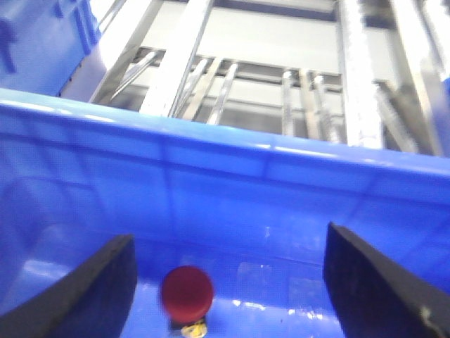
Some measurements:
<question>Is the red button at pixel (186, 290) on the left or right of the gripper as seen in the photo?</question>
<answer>left</answer>
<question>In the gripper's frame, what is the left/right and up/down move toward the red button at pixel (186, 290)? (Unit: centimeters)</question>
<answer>left: 2.8, down: 9.9</answer>
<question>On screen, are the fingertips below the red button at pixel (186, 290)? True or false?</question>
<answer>false</answer>
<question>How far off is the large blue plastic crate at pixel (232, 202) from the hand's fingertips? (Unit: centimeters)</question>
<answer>14.0</answer>
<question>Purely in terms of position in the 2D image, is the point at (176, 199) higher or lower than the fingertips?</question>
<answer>higher</answer>
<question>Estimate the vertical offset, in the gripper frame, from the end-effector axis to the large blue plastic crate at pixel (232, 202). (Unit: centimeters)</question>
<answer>down: 4.8</answer>
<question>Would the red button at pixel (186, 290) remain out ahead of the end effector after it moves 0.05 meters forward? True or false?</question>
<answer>true</answer>
